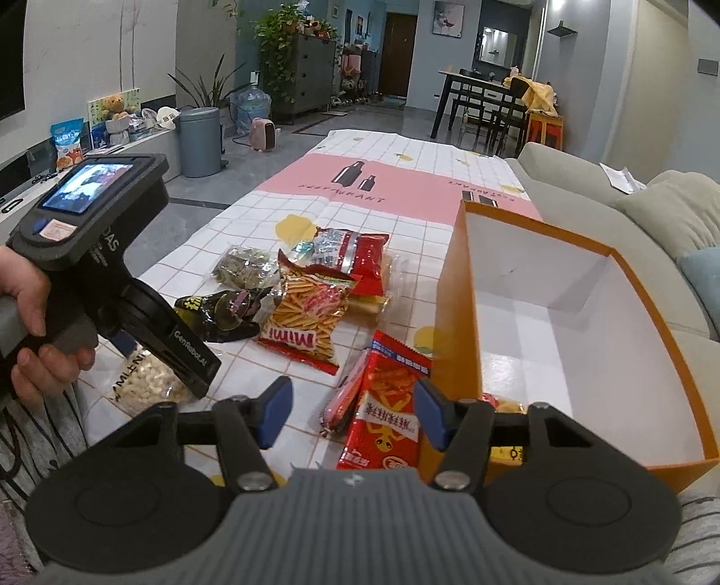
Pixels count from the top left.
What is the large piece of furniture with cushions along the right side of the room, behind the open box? It is a sofa.
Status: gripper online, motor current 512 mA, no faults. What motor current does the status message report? The reported motor current is 512 mA.
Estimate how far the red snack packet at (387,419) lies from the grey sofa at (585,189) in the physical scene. Around 45.7 in
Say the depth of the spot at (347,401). Around 9.7 in
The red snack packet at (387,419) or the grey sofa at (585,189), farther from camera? The grey sofa
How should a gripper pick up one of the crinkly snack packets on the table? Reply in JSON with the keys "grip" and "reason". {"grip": "close gently on the packet without squeezing hard", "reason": "too much force could burst the packet or crush the food inside"}
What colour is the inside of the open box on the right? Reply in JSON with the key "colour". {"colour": "white"}
